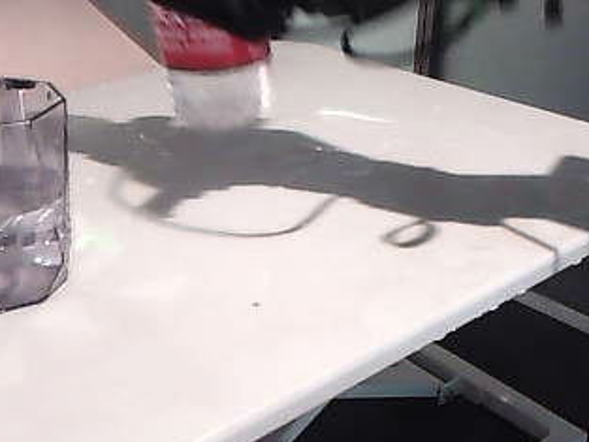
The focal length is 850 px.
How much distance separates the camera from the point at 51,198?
432mm

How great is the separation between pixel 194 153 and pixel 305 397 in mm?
290

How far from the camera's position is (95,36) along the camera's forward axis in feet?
12.312

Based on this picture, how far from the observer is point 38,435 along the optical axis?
35.7 cm

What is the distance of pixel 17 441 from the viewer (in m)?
0.355

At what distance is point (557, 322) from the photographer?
0.655m

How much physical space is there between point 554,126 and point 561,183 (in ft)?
0.369

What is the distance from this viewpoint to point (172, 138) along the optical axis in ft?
2.178

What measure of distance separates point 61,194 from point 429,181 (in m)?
0.263

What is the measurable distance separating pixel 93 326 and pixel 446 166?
0.972 ft

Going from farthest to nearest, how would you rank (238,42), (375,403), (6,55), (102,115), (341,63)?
1. (6,55)
2. (341,63)
3. (102,115)
4. (375,403)
5. (238,42)

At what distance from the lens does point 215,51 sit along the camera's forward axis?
0.485 meters

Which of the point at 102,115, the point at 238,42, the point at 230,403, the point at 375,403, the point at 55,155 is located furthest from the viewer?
the point at 102,115

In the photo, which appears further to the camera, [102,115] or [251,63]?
[102,115]

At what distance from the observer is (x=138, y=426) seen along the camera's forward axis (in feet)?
1.197

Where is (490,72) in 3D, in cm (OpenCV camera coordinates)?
(26.6, -20.3, 117.6)

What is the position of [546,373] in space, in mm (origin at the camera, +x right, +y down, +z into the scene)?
(172, 104, 600)

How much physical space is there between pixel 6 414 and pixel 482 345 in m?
0.365

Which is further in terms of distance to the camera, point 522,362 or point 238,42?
point 522,362

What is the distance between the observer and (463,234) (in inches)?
20.61

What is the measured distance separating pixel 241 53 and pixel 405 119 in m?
0.243

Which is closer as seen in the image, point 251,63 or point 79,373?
point 79,373

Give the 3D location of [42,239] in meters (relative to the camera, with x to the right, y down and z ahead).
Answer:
(-0.130, 0.010, 0.436)
